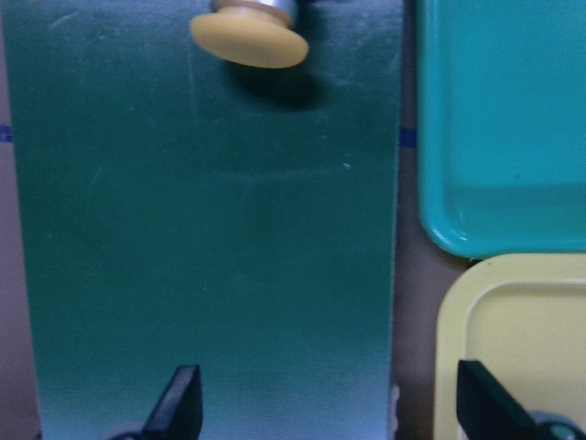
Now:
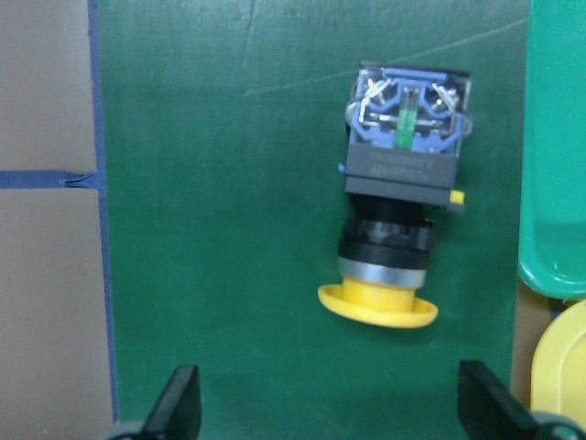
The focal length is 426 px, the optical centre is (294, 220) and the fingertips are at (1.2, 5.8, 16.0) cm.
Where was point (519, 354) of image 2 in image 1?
[425, 308]
